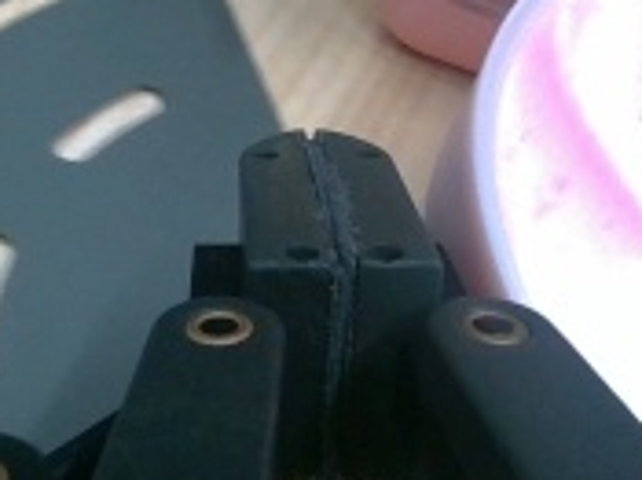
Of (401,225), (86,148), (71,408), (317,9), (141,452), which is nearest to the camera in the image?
(141,452)

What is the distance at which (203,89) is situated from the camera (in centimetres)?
17.0

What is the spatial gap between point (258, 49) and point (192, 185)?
0.134ft

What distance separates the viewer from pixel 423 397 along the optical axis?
0.074 metres

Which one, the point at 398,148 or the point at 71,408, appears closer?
the point at 71,408

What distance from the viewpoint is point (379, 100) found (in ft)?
0.584

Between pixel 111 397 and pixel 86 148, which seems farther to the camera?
pixel 86 148

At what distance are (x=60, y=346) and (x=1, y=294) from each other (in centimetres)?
1.5

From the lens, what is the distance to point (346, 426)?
0.271 feet

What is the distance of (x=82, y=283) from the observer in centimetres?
14.5

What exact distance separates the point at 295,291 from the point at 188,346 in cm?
1.3

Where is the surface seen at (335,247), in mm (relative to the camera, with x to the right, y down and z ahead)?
(1, 1, 82)

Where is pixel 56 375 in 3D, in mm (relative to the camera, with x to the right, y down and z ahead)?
(-46, 23, 136)

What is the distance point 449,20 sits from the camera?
17.0 cm

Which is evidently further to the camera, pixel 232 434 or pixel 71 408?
pixel 71 408

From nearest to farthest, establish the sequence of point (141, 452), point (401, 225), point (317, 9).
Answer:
point (141, 452) < point (401, 225) < point (317, 9)

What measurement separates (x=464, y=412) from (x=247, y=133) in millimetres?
109

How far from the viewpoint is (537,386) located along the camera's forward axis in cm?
6.7

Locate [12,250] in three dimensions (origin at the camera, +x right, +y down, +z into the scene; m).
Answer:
(-0.058, 0.002, 0.146)

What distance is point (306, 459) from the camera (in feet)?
0.273

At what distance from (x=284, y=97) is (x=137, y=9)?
4.1 centimetres

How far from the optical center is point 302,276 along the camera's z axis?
0.078 m
